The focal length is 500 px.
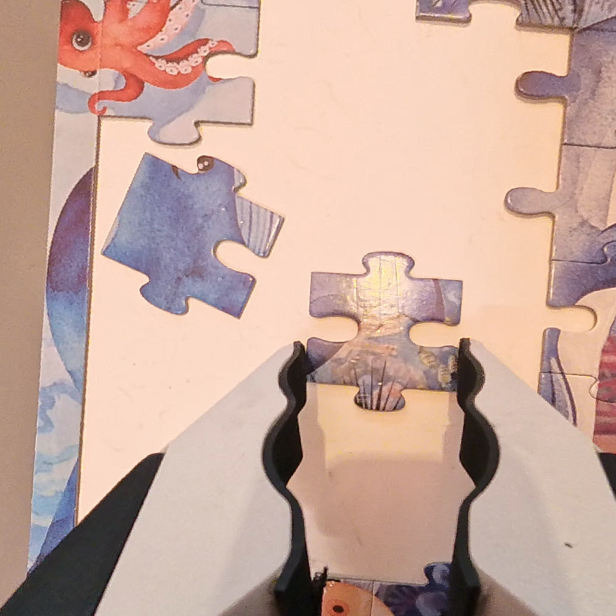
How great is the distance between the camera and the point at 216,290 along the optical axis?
16.3 cm

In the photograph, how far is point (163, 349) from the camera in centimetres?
16.3

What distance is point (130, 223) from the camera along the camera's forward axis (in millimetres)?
171

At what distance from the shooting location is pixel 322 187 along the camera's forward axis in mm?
164

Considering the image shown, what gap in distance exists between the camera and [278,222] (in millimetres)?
163

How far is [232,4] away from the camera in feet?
0.578

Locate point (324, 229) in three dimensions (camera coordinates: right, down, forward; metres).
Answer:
(0.007, -0.022, 0.161)

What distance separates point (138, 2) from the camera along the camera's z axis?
0.181m

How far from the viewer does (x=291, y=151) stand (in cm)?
16.7

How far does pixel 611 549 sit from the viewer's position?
0.062 m
